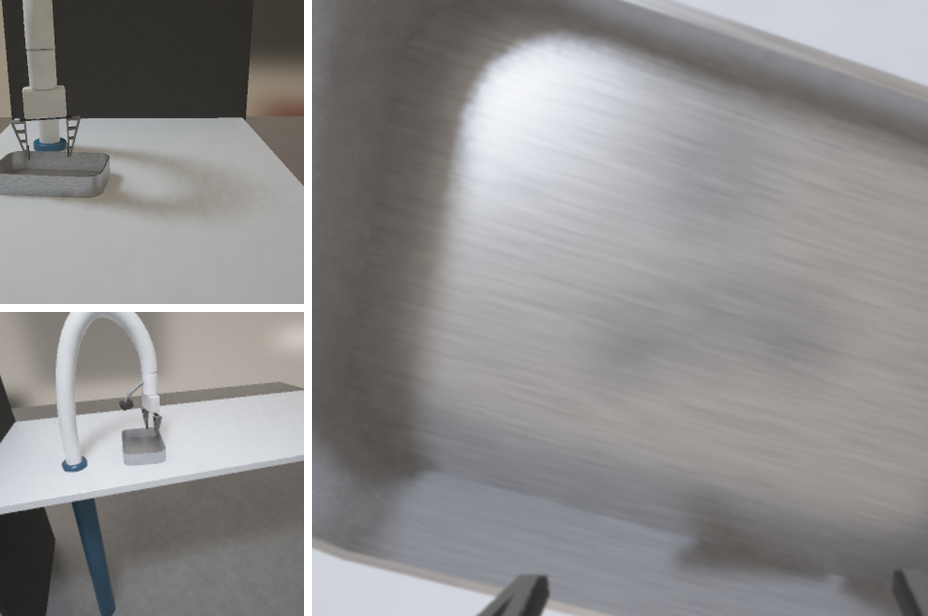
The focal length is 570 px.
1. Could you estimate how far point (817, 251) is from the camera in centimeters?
~17.5 cm
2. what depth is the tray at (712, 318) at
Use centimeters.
~18.5 cm
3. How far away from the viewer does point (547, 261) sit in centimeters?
~18.8 cm
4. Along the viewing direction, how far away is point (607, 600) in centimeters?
~16.8 cm
